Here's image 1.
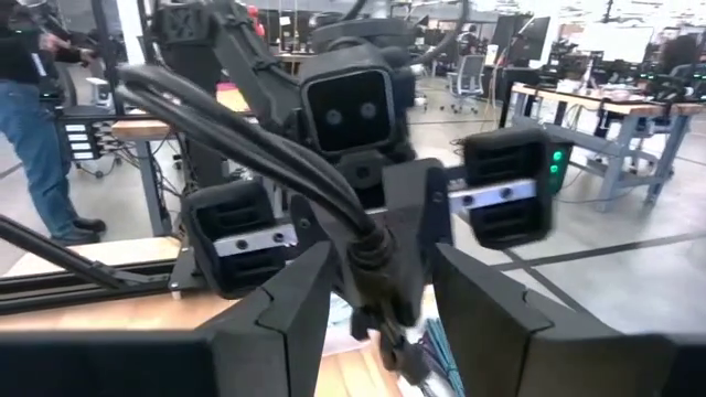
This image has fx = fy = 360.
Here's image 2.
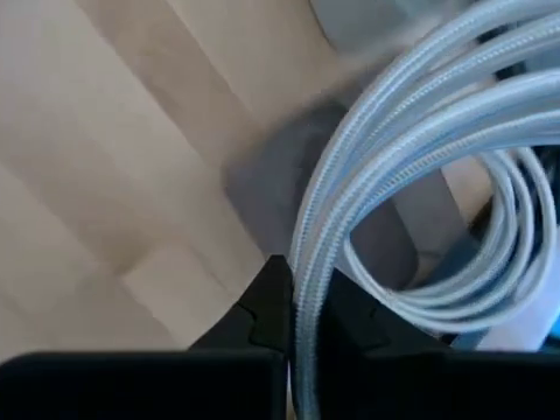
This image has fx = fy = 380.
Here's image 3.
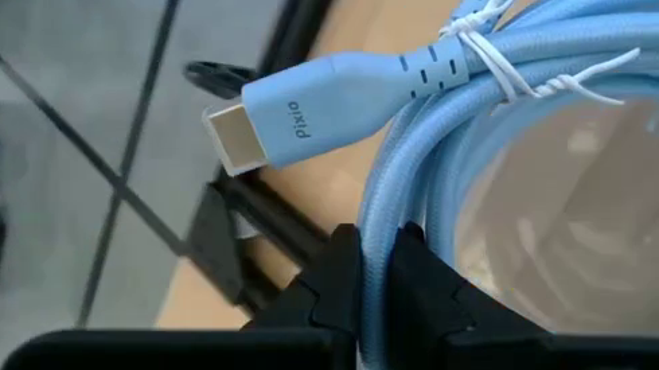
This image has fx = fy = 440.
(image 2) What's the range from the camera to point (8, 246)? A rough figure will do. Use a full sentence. The distance between the lens and point (8, 246) is 0.2 m.
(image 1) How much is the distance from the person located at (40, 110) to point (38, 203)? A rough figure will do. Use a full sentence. The Euclidean distance from the person located at (40, 110) to point (38, 203) measures 0.6 m.
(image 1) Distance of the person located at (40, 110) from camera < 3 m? yes
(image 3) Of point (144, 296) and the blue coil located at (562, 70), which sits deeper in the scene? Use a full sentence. Between point (144, 296) and the blue coil located at (562, 70), the more distant from the lens is point (144, 296).
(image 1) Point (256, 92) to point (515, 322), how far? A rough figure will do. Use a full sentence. The distance of point (256, 92) from point (515, 322) is about 0.3 m.
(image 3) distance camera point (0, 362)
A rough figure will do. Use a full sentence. Relative to the camera, point (0, 362) sits at a depth of 2.7 m.
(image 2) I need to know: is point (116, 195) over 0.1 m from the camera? yes
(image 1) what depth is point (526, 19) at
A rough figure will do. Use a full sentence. As far as I can tell, point (526, 19) is 3.6 m from the camera.
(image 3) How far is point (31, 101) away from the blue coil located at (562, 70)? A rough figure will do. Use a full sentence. The direct distance between point (31, 101) and the blue coil located at (562, 70) works out to 2.7 m.
